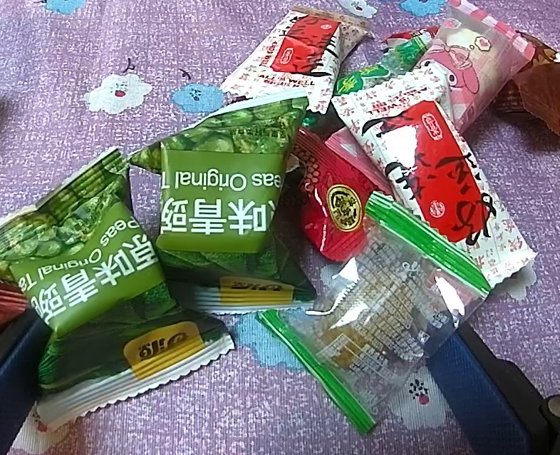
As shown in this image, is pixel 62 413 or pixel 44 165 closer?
pixel 62 413

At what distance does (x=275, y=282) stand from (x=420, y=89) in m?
0.077

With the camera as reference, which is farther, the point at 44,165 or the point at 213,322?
the point at 44,165

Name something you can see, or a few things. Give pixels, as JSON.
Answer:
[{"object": "clear zip bag", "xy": [389, 311]}]

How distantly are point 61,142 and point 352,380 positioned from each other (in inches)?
4.83

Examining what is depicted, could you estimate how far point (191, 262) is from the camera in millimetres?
96

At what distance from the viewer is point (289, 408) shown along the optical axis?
0.341 feet

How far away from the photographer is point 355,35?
174 mm

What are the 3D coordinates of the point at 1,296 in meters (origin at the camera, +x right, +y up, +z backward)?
(-0.065, -0.018, -0.088)

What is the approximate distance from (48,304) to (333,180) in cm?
8.0

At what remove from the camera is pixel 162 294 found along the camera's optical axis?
0.304ft

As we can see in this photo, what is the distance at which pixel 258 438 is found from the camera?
0.326ft

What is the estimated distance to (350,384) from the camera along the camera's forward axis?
0.100m

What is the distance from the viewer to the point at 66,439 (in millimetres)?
93

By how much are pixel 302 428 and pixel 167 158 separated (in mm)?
73

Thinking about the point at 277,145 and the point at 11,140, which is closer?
the point at 277,145

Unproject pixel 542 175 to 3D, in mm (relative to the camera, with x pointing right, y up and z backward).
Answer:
(104, 18, -150)

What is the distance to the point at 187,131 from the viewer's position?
0.332 ft
